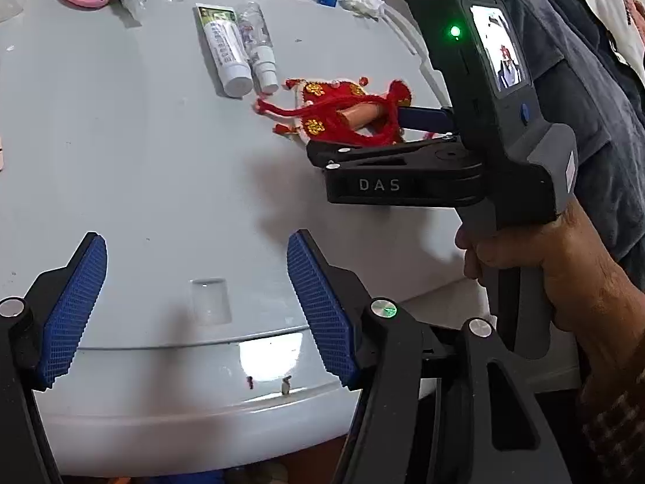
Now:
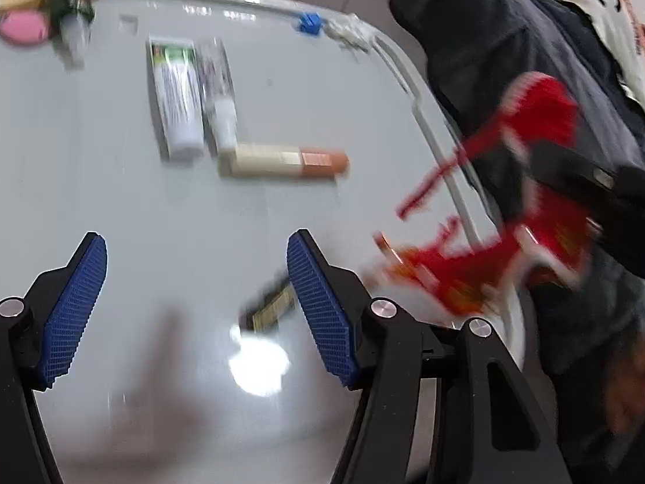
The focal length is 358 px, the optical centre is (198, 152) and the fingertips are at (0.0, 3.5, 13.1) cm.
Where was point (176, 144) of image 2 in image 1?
[229, 80]
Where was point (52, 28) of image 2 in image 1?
out of view
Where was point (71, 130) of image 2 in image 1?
[137, 72]
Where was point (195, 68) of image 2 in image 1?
[237, 25]
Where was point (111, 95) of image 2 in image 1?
[169, 46]
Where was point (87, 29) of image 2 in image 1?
out of view
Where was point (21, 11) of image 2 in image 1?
out of view
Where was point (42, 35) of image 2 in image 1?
out of view
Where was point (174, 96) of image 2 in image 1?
[225, 45]
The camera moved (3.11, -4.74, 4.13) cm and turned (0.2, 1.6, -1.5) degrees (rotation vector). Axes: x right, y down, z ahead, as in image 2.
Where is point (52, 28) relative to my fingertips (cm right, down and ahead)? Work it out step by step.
In image 1: out of view, so can't triangulate
Depth ~ 25.6 cm
Right of the camera ~ -11.7 cm
Down from the camera ~ -9.9 cm
Offset = (right, down, depth) - fingertips = (-11.7, -9.9, 25.6) - (0.0, 3.5, 13.1) = (-11.7, -13.4, 12.5) cm
Between the fingers? no
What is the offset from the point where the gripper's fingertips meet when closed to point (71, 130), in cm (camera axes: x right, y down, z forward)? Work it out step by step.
In image 1: (137, 72)
Lens distortion: small
With the camera's turn undone = (137, 72) rotated by (-0.2, -1.6, 1.5) degrees = (129, 71)
Parallax in y = 71 - 130 = -59 px
Pixels from centre = 71 - 152 = -81 px
Depth = (focal length * move down - pixels from centre * move ahead) / parallax = (358 * (-4.74) - (-81) * 4.13) / (-59) = (-1696.92 - (-334.53)) / (-59) = -1362.39 / (-59) = 23.1 cm
Right of the camera ~ -8.6 cm
Down from the camera ~ -1.5 cm
Offset = (right, down, depth) - fingertips = (-8.6, -1.5, 23.1) - (0.0, 3.5, 13.1) = (-8.6, -5.0, 10.0) cm
Between the fingers? no
